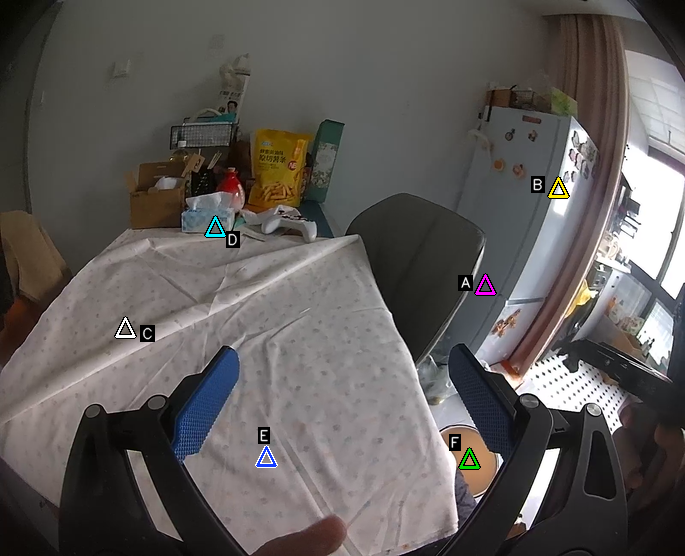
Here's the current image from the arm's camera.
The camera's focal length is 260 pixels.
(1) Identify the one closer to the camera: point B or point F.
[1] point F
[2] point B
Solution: [1] point F
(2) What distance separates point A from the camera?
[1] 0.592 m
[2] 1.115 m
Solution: [2] 1.115 m
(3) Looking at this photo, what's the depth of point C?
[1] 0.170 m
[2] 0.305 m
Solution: [2] 0.305 m
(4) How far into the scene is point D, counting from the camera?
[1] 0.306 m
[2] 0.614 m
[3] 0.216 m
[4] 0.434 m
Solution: [2] 0.614 m
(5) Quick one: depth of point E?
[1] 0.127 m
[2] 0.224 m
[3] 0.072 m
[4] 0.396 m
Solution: [2] 0.224 m
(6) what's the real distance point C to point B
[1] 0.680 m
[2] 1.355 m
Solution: [2] 1.355 m
